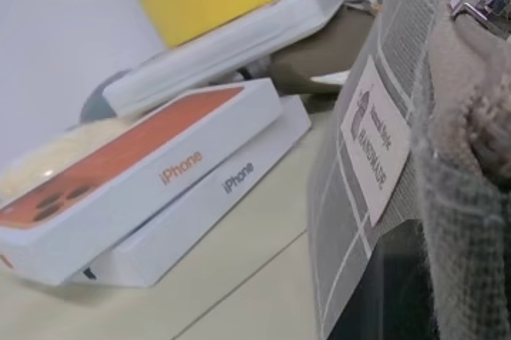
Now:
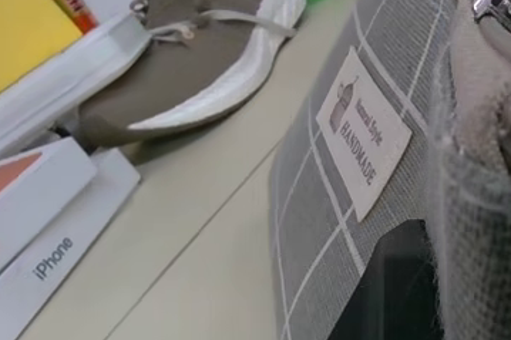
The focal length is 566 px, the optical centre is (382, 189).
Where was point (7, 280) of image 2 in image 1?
[204, 187]
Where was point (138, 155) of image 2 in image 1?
[312, 105]
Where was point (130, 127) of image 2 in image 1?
[312, 79]
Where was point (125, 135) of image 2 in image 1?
[306, 86]
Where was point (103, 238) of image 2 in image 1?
[276, 170]
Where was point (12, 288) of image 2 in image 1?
[206, 194]
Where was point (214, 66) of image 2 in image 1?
hidden
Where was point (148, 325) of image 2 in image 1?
hidden
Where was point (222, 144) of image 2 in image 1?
hidden
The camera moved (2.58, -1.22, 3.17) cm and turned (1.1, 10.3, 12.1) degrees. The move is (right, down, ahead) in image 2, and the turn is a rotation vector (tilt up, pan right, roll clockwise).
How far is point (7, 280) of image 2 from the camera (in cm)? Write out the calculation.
Match in image 1: (204, 187)
Lens distortion: too large to triangulate
Depth by eye ≈ 27.2 cm
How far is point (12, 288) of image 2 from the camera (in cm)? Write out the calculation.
Match in image 1: (206, 194)
Lens distortion: too large to triangulate
Depth by eye ≈ 27.2 cm
